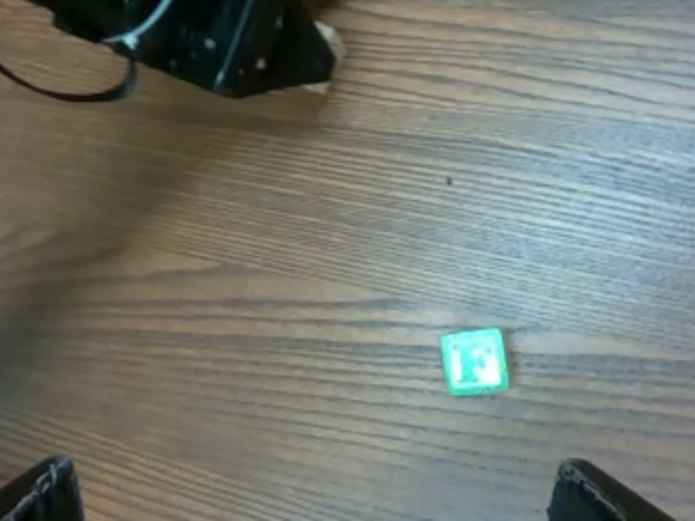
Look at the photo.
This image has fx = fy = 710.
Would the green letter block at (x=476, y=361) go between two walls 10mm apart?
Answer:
Nope.
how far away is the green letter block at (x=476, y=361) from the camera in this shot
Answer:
About 34.0cm.
